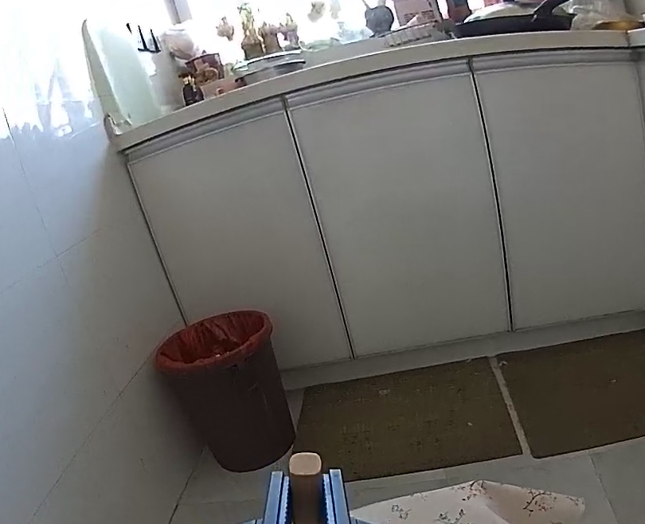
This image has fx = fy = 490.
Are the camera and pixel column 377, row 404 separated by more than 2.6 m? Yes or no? no
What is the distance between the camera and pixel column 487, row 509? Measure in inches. 17.6 in
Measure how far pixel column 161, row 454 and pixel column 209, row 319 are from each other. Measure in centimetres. 33.6 cm
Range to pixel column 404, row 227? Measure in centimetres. 109.1 cm
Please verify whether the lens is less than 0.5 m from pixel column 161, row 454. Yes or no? no
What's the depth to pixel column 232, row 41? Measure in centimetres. 153.5 cm
